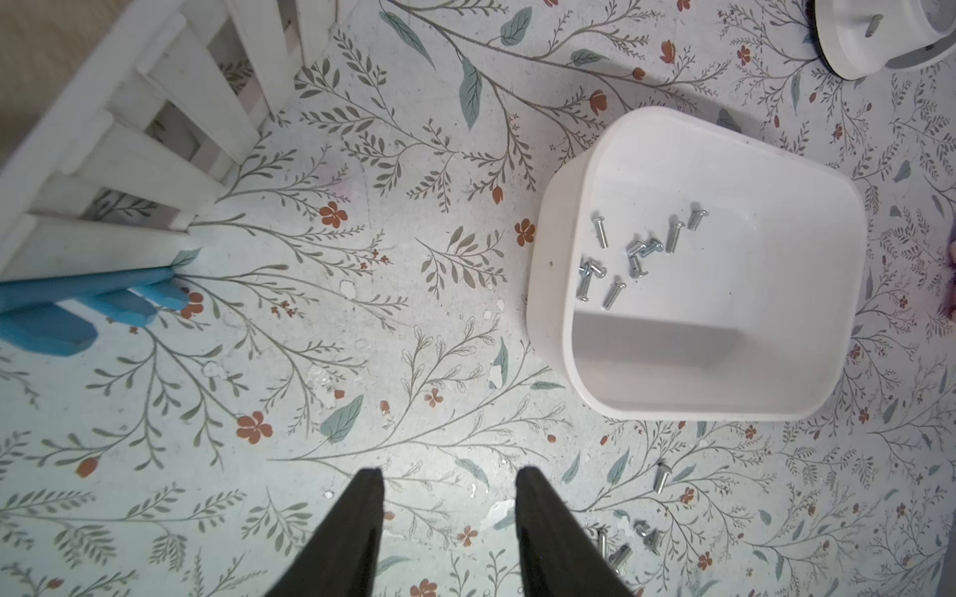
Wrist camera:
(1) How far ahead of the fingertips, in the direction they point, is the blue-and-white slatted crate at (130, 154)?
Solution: approximately 1.8 inches
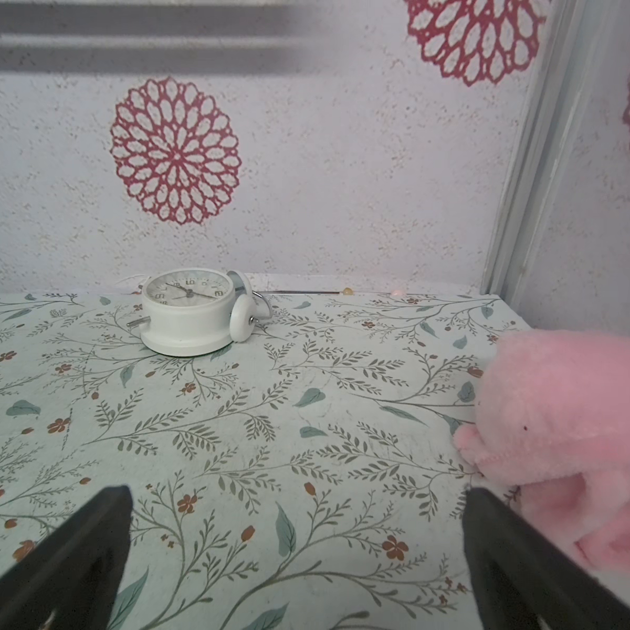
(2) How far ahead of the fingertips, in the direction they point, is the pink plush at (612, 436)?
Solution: approximately 2.5 inches
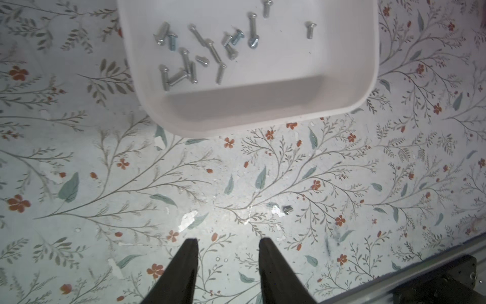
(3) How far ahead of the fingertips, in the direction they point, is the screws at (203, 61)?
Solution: approximately 6.3 inches
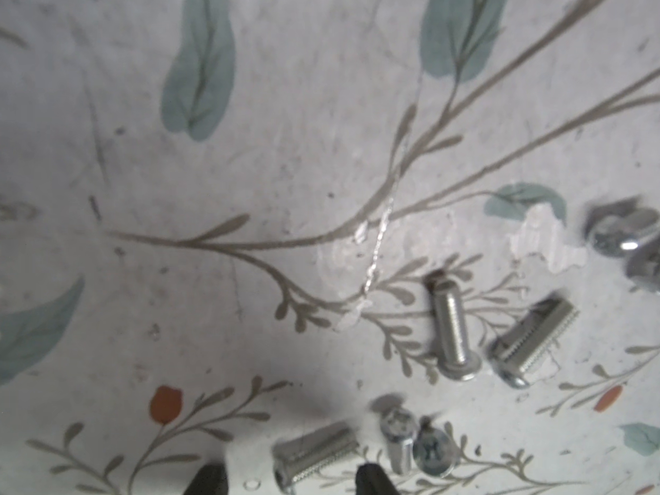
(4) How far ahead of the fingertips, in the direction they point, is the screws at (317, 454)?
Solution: approximately 0.2 inches
